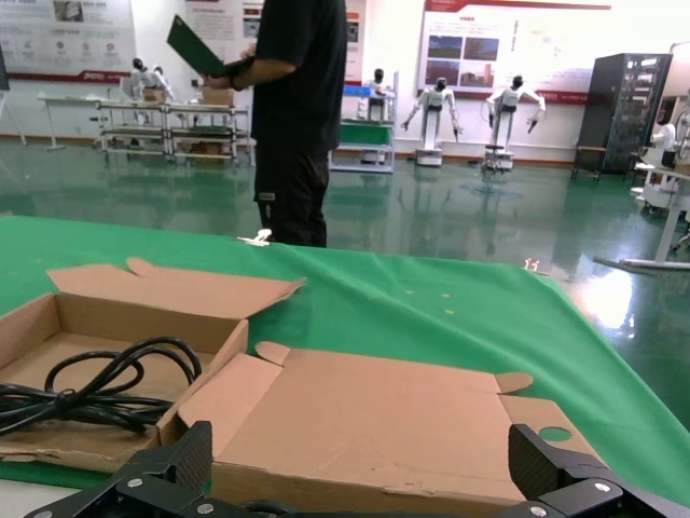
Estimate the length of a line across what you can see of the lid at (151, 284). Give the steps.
Real span ≈ 31.3 cm
Edges: (49, 272), (279, 301)
Apparent span = sqrt((279 - 49)^2 + (301 - 272)^2) = 232 px
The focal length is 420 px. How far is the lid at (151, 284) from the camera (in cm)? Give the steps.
Depth = focal length * real span / apparent span = 420 * 31.3 / 232 = 56.7 cm
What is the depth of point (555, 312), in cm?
66.3
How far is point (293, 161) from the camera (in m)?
1.38
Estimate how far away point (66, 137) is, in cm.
608.9
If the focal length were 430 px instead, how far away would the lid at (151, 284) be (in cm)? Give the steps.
Depth = focal length * real span / apparent span = 430 * 31.3 / 232 = 58.0 cm
